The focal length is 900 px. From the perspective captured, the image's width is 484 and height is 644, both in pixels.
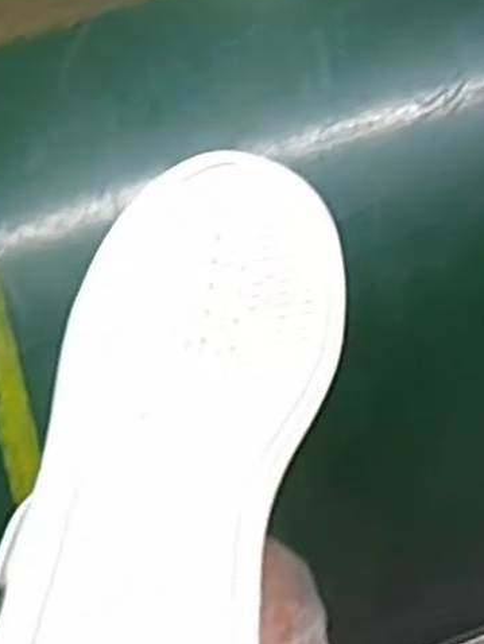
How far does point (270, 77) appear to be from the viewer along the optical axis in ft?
1.610

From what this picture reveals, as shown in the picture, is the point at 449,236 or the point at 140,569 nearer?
the point at 140,569

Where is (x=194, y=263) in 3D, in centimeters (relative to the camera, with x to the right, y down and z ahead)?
(-1.5, -2.0, 29.9)

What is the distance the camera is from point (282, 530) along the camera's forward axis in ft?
1.543

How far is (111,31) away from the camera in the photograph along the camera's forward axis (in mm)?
498

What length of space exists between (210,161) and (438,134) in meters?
0.207

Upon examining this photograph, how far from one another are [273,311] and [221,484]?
2.30 inches

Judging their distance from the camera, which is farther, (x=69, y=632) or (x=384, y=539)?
(x=384, y=539)

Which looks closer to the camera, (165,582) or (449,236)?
(165,582)

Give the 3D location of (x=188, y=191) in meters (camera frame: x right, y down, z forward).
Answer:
(-0.018, -0.045, 0.310)

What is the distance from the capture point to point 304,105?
490mm

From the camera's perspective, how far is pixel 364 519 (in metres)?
0.479

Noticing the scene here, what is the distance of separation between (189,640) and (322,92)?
316 mm

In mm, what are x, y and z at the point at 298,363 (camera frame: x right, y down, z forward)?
(19, 13, 299)

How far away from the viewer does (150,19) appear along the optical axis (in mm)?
494

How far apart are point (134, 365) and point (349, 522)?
23.5 centimetres

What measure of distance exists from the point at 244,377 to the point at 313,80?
0.827 ft

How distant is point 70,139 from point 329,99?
0.473 feet

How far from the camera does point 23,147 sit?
500 millimetres

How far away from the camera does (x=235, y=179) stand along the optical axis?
321 mm

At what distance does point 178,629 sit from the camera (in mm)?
258
